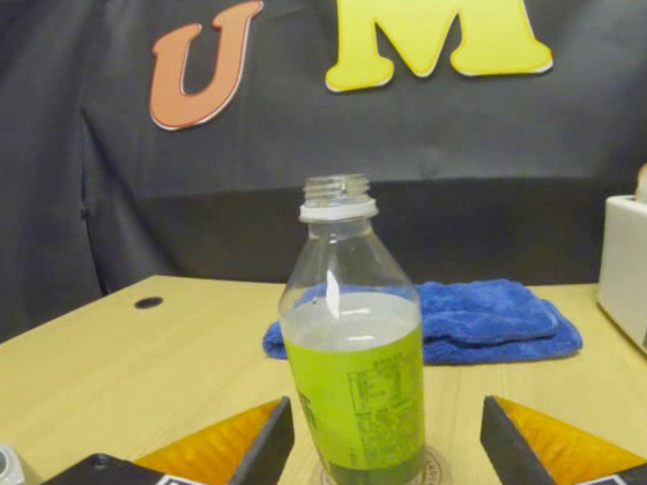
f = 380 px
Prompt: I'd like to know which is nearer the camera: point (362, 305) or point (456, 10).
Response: point (362, 305)

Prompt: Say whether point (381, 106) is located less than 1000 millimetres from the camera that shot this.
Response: Yes

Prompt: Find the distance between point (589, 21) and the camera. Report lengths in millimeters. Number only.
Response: 325

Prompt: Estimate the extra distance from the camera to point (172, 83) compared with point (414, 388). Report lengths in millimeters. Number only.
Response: 588

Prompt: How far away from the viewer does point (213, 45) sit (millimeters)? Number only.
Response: 662

